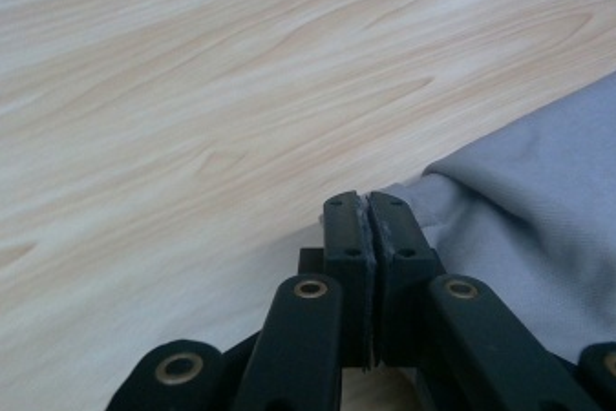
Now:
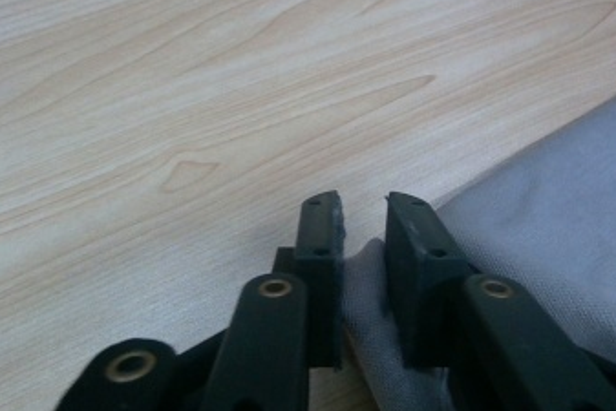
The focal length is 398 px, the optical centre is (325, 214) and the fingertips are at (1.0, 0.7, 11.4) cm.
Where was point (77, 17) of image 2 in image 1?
[119, 35]
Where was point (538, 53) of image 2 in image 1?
[522, 57]
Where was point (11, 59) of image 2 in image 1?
[63, 71]
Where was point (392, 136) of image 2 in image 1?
[397, 128]
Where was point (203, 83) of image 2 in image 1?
[229, 88]
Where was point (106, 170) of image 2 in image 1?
[148, 161]
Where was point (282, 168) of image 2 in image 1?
[302, 156]
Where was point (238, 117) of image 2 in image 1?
[261, 116]
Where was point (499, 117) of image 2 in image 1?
[491, 111]
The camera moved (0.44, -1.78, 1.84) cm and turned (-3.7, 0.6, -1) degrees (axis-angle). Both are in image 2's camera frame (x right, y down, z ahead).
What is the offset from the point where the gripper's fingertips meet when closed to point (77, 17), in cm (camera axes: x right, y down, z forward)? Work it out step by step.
In image 1: (119, 35)
Lens distortion: small
Corrected for the turn = (119, 35) rotated by (3.7, -0.6, 1) degrees = (110, -2)
Parallax in x = 110 − 77 = 33 px
Pixels from centre = 110 − 325 = -215 px
Depth = (focal length × move right − pixels from centre × move ahead) / parallax = (398 × 0.44 − (-215) × 1.84) / 33 = (175.12 − (-395.6)) / 33 = 570.72 / 33 = 17.3 cm
Right of the camera ≈ -10.9 cm
Down from the camera ≈ -8.7 cm
Offset = (right, down, depth) − fingertips = (-10.9, -8.7, 17.3) − (1.0, 0.7, 11.4) = (-11.9, -9.4, 5.9) cm
Between the fingers? no
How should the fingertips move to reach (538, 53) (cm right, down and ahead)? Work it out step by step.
In image 1: (522, 57)
Lens distortion: small
Corrected for the turn = (522, 57) rotated by (3.7, -0.6, 1) degrees = (525, 31)
Parallax in y = 31 − 53 = -22 px
Pixels from centre = 31 − 214 = -183 px
Depth = (focal length × move down − pixels from centre × move ahead) / parallax = (398 × (-1.78) − (-183) × 1.84) / (-22) = (-708.44 − (-336.72)) / (-22) = -371.72 / (-22) = 16.9 cm
Right of the camera = (x − centre x) × depth / focal length = (538 − 325) × 16.9 / 398 = 9.0 cm
Down from the camera = (y − centre y) × depth / focal length = (53 − 214) × 16.9 / 398 = -6.8 cm
Offset = (right, down, depth) − fingertips = (9.0, -6.8, 16.9) − (1.0, 0.7, 11.4) = (8.0, -7.5, 5.5) cm
Between the fingers? no
